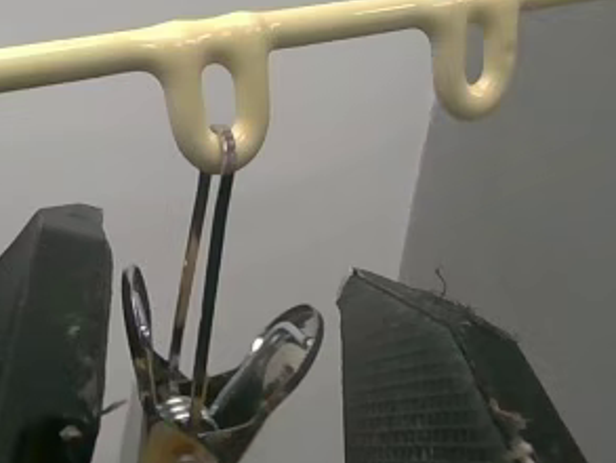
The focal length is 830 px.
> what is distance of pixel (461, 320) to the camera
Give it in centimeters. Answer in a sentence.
Measured from the camera, pixel (461, 320) is 8.8 centimeters away.
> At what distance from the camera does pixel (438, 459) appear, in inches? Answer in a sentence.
Pixel (438, 459) lies at roughly 3.1 inches from the camera.
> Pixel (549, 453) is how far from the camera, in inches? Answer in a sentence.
In this image, the depth of pixel (549, 453) is roughly 2.9 inches.
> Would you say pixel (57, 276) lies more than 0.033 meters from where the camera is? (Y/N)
Y
